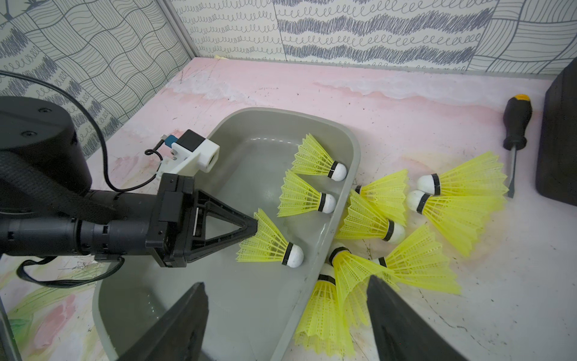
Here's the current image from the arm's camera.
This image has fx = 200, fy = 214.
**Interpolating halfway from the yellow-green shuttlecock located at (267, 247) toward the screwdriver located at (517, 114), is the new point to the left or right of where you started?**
right

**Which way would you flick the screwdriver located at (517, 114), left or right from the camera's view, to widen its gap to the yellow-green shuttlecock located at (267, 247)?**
right

